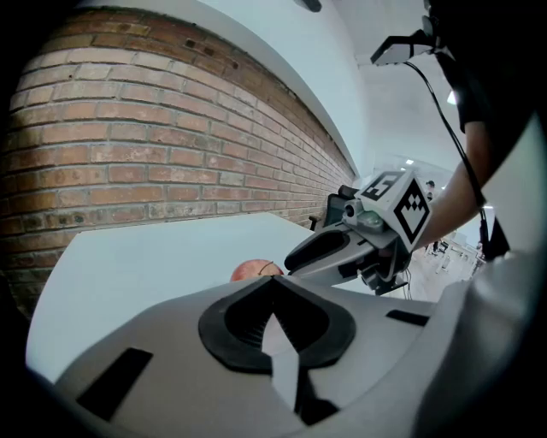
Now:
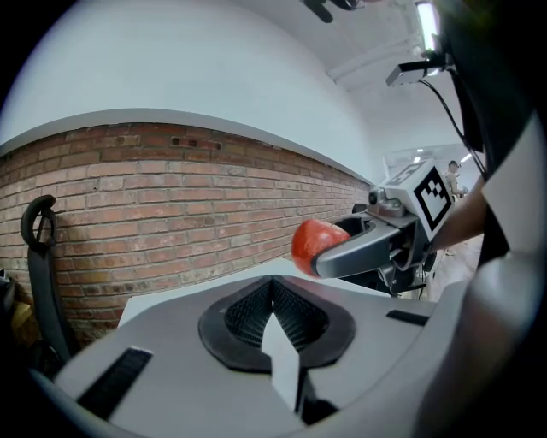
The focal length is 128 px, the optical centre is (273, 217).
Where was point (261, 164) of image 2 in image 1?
[273, 103]
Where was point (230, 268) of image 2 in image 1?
[213, 209]
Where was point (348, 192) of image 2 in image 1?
[338, 172]
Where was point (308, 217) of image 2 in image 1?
[301, 181]
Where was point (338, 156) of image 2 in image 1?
[343, 131]
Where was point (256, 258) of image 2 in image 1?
[244, 206]
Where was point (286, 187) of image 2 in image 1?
[290, 139]
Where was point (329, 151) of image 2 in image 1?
[338, 122]
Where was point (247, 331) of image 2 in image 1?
on the gripper
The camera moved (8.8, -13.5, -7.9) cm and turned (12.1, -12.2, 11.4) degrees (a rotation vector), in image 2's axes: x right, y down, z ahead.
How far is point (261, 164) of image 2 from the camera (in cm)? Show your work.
In image 1: (273, 103)
Lens distortion: too large to triangulate
Depth by eye: about 67.9 cm
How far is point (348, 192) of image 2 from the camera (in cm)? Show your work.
In image 1: (338, 172)
Lens distortion: too large to triangulate
Depth by eye: about 150.1 cm
